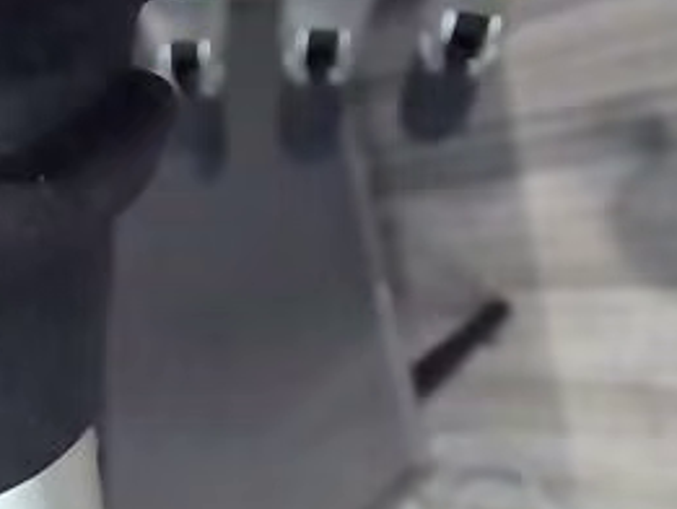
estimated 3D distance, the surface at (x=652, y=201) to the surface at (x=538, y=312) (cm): 15.1
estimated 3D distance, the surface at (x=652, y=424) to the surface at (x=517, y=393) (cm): 12.5
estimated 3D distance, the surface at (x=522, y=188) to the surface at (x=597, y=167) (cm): 6.8
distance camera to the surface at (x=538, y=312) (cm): 75.4
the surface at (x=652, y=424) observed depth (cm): 72.8
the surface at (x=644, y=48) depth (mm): 622
